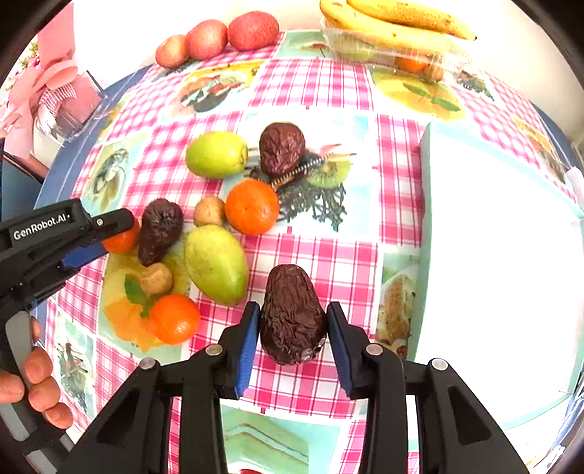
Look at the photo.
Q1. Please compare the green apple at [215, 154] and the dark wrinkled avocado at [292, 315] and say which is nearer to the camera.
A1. Should be the dark wrinkled avocado.

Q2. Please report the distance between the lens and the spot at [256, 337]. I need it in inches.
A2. 4.1 in, roughly.

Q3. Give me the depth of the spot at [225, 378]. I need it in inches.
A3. It's roughly 2.5 in from the lens.

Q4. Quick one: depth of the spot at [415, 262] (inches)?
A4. It's 5.4 in away.

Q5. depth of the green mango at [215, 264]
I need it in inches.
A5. 4.7 in or so.

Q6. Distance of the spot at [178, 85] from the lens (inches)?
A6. About 8.7 in.

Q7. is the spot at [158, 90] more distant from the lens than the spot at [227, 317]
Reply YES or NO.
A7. YES

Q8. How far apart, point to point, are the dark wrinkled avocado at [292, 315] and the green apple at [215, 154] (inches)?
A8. ~4.7 in

